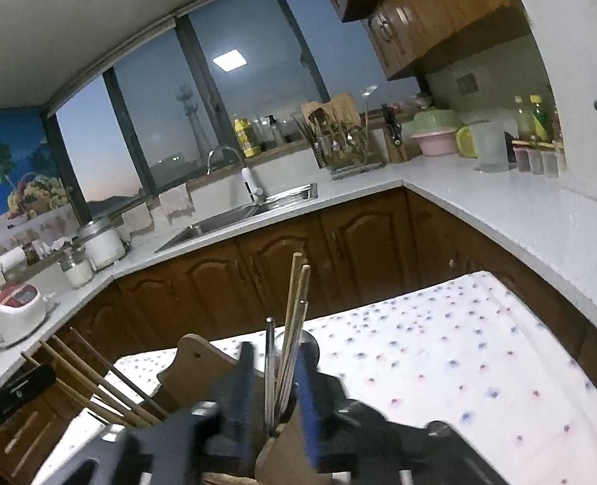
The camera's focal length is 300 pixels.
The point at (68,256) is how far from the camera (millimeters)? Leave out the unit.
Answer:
1284
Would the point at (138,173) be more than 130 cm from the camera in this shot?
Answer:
yes
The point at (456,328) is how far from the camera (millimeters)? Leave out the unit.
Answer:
357
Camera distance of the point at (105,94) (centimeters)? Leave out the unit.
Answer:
167.0
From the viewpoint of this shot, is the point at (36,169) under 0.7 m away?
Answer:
no
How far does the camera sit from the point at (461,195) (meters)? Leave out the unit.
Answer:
0.695
